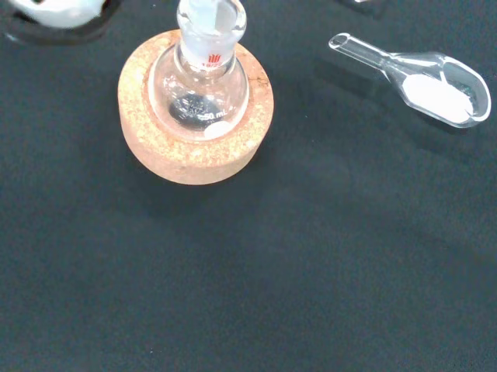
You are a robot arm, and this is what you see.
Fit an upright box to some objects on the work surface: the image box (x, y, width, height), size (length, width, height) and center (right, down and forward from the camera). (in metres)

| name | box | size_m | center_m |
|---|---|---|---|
| glass weighing funnel | [329, 33, 162, 95] | [0.105, 0.031, 0.024] | [0.100, -0.066, 0.294] |

